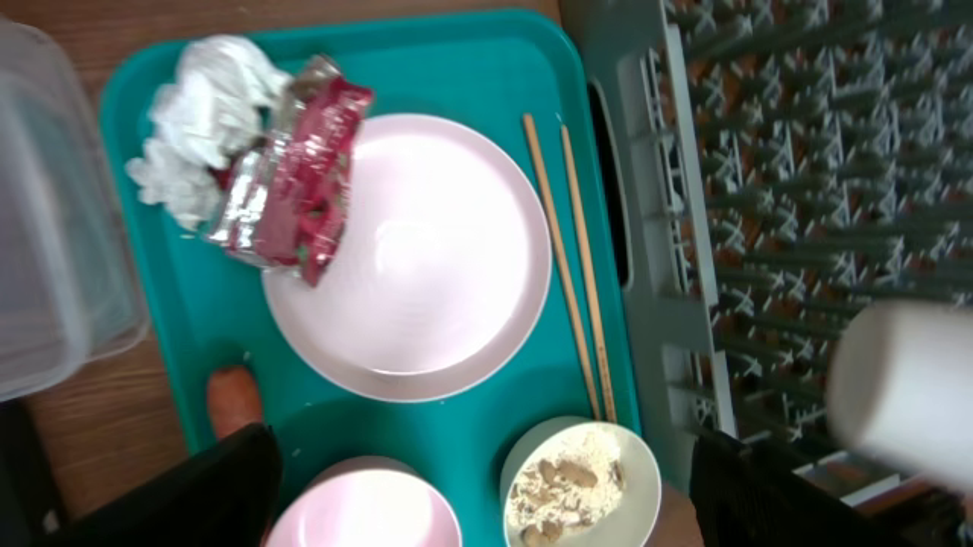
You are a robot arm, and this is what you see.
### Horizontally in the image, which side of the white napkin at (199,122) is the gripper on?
right

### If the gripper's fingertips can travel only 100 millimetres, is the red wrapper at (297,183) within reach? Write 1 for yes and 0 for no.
0

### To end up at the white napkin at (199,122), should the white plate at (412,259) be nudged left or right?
left

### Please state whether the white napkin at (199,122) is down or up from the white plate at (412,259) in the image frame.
up

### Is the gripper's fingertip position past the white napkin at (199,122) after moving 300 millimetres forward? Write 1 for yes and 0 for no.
1

